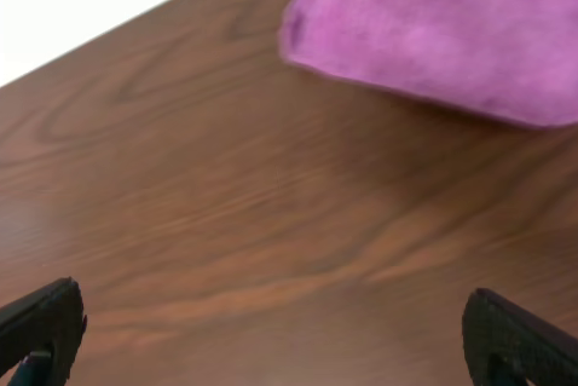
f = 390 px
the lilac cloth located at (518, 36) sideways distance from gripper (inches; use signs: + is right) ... 6.1
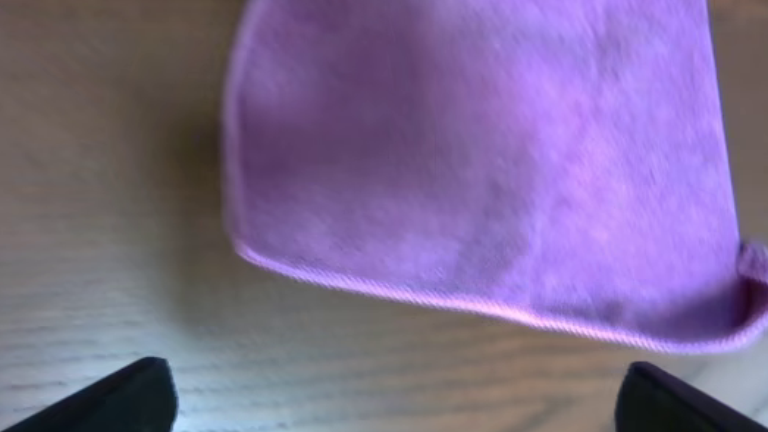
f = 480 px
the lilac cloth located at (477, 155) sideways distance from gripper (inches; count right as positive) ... 1.4
